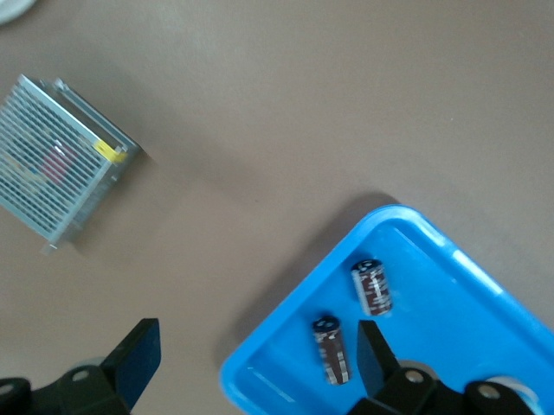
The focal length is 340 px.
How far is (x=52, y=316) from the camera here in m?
0.367

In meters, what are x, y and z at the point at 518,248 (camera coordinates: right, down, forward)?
(0.233, 0.036, 0.324)

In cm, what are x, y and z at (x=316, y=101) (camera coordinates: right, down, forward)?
(3.4, -10.1, 30.7)

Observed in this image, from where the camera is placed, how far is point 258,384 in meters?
0.357

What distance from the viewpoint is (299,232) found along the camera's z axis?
33.3 centimetres

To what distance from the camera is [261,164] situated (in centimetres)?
32.1

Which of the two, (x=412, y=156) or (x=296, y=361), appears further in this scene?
(x=296, y=361)

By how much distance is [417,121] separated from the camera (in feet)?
1.004

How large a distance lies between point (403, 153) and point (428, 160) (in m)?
0.025

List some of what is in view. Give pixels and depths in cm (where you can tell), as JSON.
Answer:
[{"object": "grey mesh box", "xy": [57, 156]}, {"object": "capacitors", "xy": [333, 347], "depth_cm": 32.3}]

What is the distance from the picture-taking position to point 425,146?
0.310m

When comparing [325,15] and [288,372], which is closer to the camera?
[325,15]

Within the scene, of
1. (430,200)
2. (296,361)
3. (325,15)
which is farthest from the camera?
(296,361)

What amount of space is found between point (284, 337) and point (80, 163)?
0.846ft

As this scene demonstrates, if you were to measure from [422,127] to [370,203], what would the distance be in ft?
0.277

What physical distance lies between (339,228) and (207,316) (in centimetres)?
16.8

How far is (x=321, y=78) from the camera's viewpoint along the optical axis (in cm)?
30.3

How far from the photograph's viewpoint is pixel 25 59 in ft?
1.027
